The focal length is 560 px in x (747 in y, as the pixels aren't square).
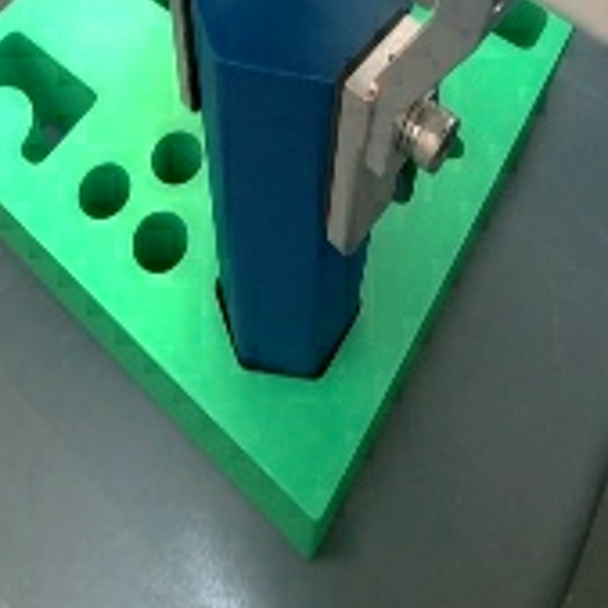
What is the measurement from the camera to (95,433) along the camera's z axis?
237 millimetres

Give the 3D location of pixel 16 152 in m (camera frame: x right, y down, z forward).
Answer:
(-0.124, -0.049, 0.227)

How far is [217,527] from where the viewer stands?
0.226 meters

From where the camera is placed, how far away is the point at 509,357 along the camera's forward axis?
0.259 m

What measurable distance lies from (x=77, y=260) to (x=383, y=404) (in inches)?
4.80

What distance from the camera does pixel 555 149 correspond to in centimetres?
30.3

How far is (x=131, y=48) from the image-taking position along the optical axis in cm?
25.2

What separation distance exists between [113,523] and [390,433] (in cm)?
11.7

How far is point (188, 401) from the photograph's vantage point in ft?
0.656

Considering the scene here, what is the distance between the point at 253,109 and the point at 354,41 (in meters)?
0.024

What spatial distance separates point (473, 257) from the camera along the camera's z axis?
10.90 inches

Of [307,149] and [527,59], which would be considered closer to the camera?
[307,149]

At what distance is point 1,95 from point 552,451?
0.265 m

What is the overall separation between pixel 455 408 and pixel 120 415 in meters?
0.144

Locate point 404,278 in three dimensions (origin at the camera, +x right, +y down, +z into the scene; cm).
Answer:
(3.7, -0.7, 21.4)

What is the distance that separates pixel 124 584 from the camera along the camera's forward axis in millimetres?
216

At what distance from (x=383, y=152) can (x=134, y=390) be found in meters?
0.166

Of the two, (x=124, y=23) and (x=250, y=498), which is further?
(x=124, y=23)

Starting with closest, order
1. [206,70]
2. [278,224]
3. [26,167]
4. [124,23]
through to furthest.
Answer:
1. [206,70]
2. [278,224]
3. [26,167]
4. [124,23]

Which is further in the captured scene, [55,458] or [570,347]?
[570,347]

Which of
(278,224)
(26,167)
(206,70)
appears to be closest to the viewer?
(206,70)

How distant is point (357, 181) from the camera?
0.411 feet

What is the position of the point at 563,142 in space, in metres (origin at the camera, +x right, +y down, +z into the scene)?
(0.136, -0.065, 0.306)
